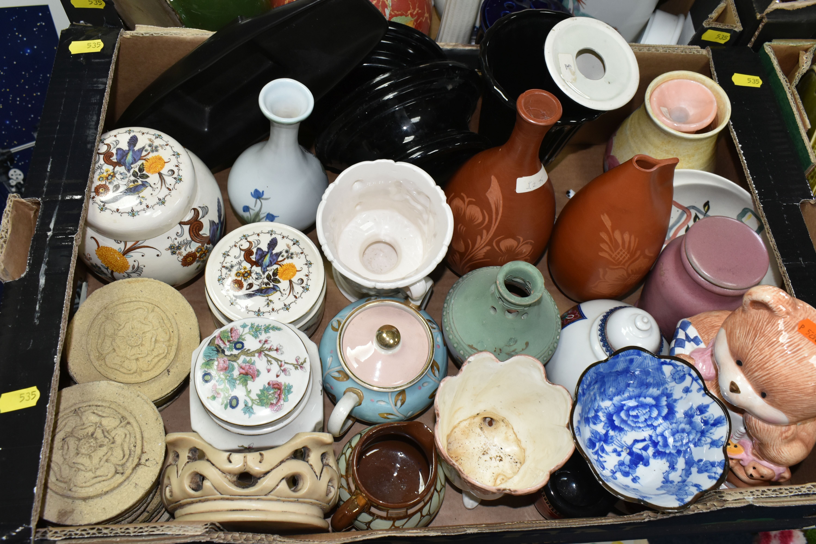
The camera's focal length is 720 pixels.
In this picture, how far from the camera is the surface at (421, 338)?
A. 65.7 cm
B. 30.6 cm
A
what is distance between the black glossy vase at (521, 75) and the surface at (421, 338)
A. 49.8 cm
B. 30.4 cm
B
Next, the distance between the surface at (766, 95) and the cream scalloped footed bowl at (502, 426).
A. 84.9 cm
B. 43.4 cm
B
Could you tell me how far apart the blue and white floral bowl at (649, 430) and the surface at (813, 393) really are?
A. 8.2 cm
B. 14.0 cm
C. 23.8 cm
B
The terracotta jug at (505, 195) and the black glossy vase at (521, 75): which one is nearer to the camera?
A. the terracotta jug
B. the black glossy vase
A
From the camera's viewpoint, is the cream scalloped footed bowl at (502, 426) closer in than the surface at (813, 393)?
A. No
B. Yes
A
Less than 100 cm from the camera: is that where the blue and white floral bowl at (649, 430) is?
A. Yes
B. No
A
